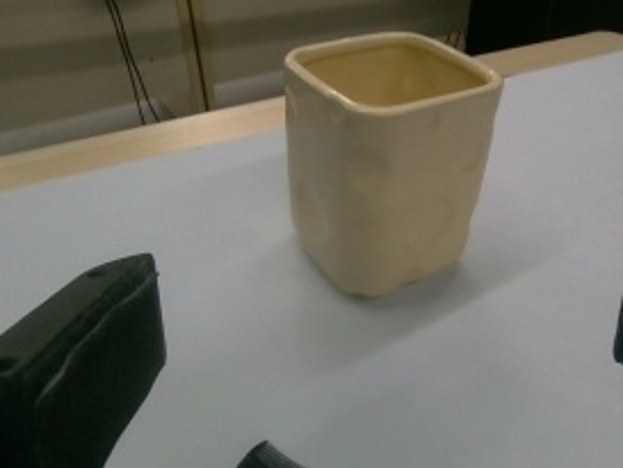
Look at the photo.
farther from camera: the spot at pixel (197,352) or the spot at pixel (274,55)? Answer in JSON.
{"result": "spot at pixel (274,55)"}
How far is the spot at pixel (144,268) from where the picture was taken in inches? Answer in JSON.
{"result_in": 3.5}
From the camera's point of view, is the spot at pixel (316,124) more than 20 inches away? Answer in JSON.
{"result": false}
How far away does the spot at pixel (348,133) sit from the point where this was shot in inches? Answer in JSON.
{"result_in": 7.7}
Looking at this photo, what's the depth of the spot at pixel (471,28) in inches? Answer in JSON.
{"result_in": 55.4}
Estimate how far from the lens the spot at pixel (142,437) is. Measure in inches. Answer in JSON.
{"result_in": 8.1}
